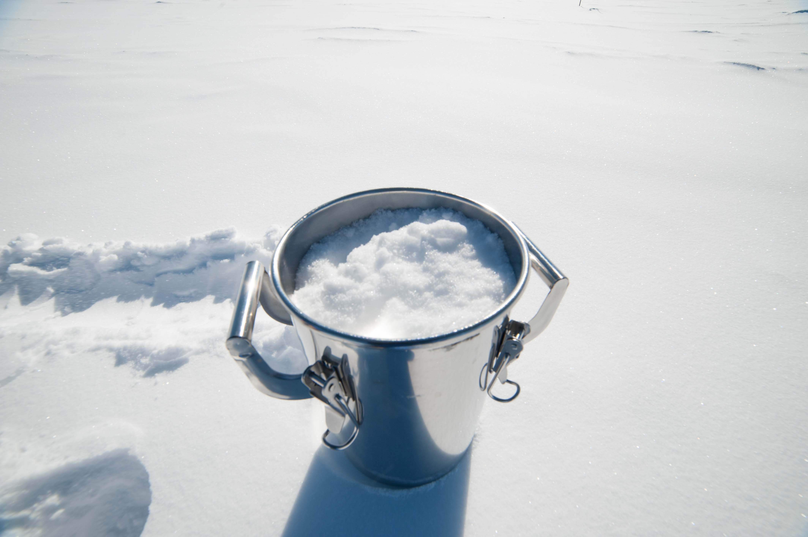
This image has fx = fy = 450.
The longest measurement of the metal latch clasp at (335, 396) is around 94 mm.
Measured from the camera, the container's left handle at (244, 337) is 421 mm away.
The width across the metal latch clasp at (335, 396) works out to 36 mm.
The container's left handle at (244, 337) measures 69 mm across.
